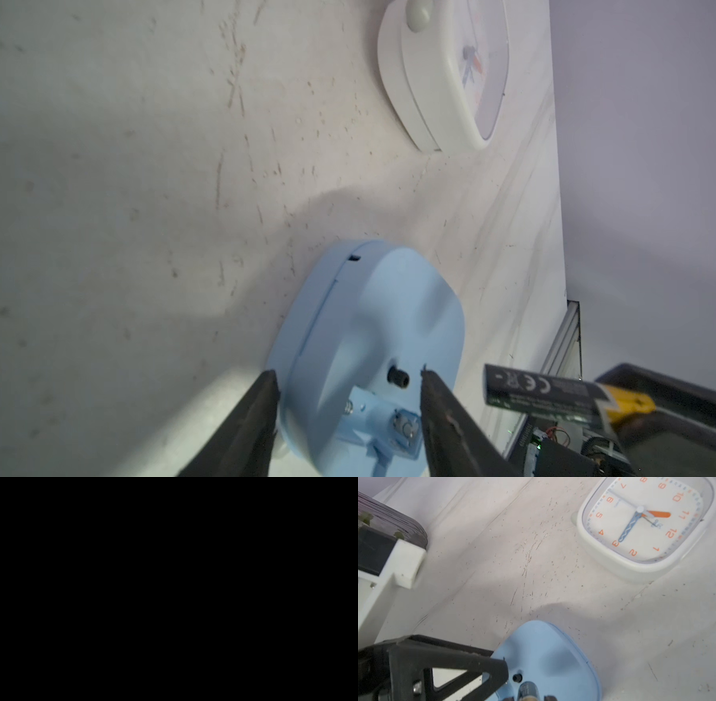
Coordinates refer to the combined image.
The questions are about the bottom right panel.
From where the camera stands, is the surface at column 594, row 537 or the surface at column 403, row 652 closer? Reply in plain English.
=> The surface at column 594, row 537 and the surface at column 403, row 652 differ in depth, and the closer of them is the surface at column 403, row 652.
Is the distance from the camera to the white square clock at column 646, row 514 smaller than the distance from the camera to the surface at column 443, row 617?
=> yep
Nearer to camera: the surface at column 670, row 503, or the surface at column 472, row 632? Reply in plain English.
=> Looking at the surface at column 670, row 503 and the surface at column 472, row 632, the camera sits closer to the surface at column 670, row 503.
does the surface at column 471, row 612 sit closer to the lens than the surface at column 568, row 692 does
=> nope
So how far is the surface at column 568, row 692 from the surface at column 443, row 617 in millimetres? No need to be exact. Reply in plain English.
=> The surface at column 568, row 692 and the surface at column 443, row 617 sit about 213mm from each other.
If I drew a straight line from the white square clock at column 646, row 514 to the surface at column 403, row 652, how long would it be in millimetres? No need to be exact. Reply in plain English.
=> Measured in 3D, the distance from the white square clock at column 646, row 514 to the surface at column 403, row 652 is 202mm.
